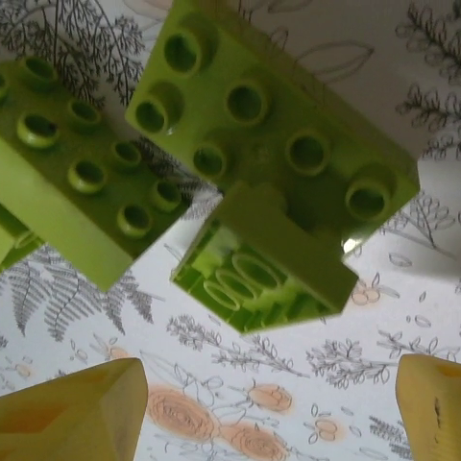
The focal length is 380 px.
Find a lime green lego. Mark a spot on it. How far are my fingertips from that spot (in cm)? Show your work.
Where the fingertips would meet: at (271, 373), depth ~ 9.3 cm
Lime green lego: at (38, 148), depth ~ 9.1 cm
Forward = object depth - fingertip depth = 9.1 - 9.3 = -0.2 cm
Right of the fingertips ~ -5.7 cm
Down from the fingertips ~ -5.6 cm
Total distance = sqrt(forward**2 + right**2 + down**2) = sqrt((-0.2)**2 + (-5.7)**2 + (-5.6)**2) = 8.0 cm
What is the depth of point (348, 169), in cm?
7.8
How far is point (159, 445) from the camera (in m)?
0.206
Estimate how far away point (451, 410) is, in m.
0.068
